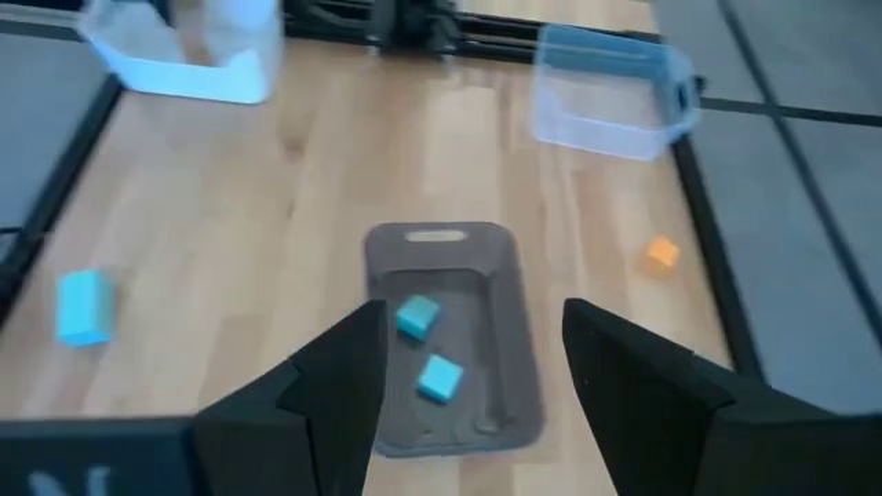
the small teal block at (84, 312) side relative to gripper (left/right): left
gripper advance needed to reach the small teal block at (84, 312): 0.255 m
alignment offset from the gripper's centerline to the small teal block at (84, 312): left 0.332 m and down 0.140 m
